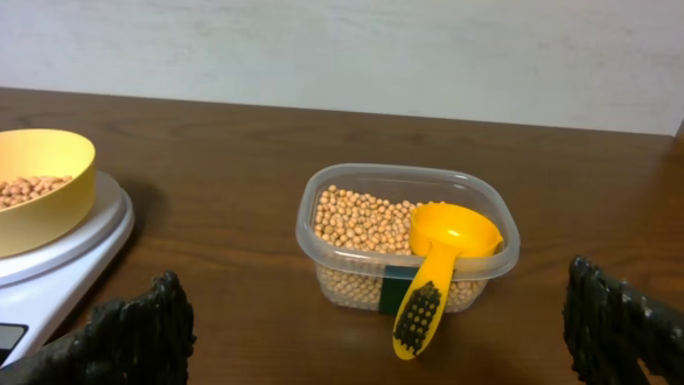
**Is the scale at (48, 274) within a radius of 100 mm around the gripper fingertips? (Y/N)**
N.

**left/right distance from the fingertips to the yellow scoop at (455, 233)
(in millimeters)**
68 right

**fingertips to the bowl at (37, 152), forward component along the tool axis only? (in millimeters) Leave out the unit.**
218

**sideways move needed to align with the bowl at (37, 152)? (in millimeters)**
276 left

**The yellow scoop at (455, 233): still ahead of the fingertips after they advance 400 mm in the direction they face? (Y/N)**
N.

